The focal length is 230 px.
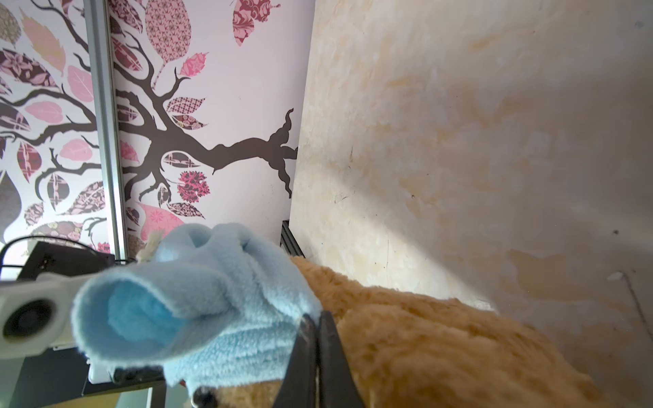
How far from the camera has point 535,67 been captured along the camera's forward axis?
0.15 meters

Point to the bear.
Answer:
(441, 346)

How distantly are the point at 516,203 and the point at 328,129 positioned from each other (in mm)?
342

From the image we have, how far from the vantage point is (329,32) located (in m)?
0.47

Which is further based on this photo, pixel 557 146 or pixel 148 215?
pixel 148 215

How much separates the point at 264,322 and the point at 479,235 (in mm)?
175

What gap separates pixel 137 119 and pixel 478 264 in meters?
0.70

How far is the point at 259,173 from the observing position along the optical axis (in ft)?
2.25

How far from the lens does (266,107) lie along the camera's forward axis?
640 millimetres

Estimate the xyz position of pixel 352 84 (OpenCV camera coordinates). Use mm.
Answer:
(58, -167, 375)

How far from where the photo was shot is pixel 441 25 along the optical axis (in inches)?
8.77

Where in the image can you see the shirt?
[212, 300]

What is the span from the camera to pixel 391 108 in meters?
0.28

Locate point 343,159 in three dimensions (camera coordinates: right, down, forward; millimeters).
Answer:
(45, -55, 395)

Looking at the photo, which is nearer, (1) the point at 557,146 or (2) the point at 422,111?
(1) the point at 557,146

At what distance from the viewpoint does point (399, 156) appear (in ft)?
0.88

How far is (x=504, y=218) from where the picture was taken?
0.549 feet

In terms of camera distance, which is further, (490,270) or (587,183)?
(490,270)

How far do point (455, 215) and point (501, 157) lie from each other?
0.06m
